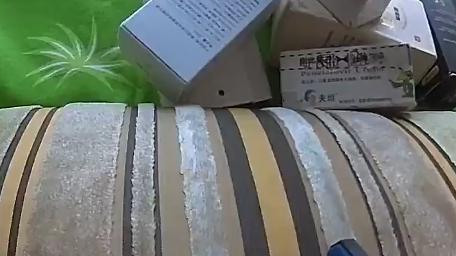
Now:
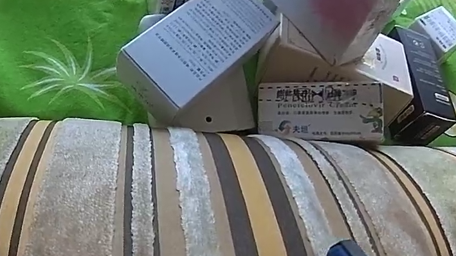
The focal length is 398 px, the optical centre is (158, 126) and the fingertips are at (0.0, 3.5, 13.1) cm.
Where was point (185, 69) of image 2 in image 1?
[190, 40]
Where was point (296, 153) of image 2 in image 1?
[313, 125]
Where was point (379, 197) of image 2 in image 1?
[404, 171]
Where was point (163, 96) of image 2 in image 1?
[168, 71]
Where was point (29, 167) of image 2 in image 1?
[27, 159]
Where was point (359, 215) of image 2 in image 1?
[382, 193]
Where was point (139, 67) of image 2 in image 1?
[141, 42]
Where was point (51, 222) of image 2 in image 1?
[48, 217]
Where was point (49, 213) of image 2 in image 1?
[46, 208]
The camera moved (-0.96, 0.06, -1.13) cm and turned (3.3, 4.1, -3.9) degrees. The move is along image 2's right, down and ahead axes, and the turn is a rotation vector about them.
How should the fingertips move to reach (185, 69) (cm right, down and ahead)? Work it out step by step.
Same point in image 1: (190, 40)
Lens distortion: small
With the camera's turn undone = (190, 40) rotated by (-3.3, -4.1, 3.9) degrees = (166, 65)
Parallax in x = 166 - 185 = -19 px
Pixels from centre = 166 - 158 = 8 px
Depth = (focal length · move right - pixels from centre · move ahead) / parallax = (398 · (-0.96) - 8 · (-1.13)) / (-19) = (-382.08 - (-9.04)) / (-19) = -373.04 / (-19) = 19.6 cm
Right of the camera = (x - centre x) · depth / focal length = (185 - 158) · 19.6 / 398 = 1.3 cm
Down from the camera = (y - centre y) · depth / focal length = (69 - 126) · 19.6 / 398 = -2.8 cm
From the fingertips = (right, down, depth) - fingertips = (1.3, -2.8, 19.6) - (0.0, 3.5, 13.1) = (1.3, -6.3, 6.5) cm
Is that point where the fingertips would close? no
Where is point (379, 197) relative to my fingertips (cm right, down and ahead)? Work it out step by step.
Same point in image 1: (404, 171)
Lens distortion: too large to triangulate
Depth ≈ 15.1 cm
Right of the camera ≈ 9.6 cm
Down from the camera ≈ 3.1 cm
From the fingertips = (right, down, depth) - fingertips = (9.6, 3.1, 15.1) - (0.0, 3.5, 13.1) = (9.6, -0.4, 2.0) cm
Is that point where the fingertips would close? no
